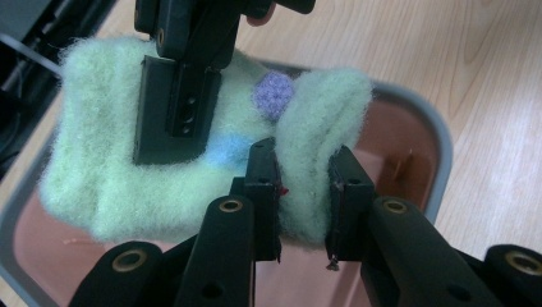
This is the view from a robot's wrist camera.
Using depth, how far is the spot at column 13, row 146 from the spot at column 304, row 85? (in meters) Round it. 1.79 m
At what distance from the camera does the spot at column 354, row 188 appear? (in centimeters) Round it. 7 cm
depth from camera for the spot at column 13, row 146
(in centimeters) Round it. 135 cm
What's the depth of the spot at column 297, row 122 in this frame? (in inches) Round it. 3 in
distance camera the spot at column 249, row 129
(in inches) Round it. 4 in
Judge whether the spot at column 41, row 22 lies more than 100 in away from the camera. Nope
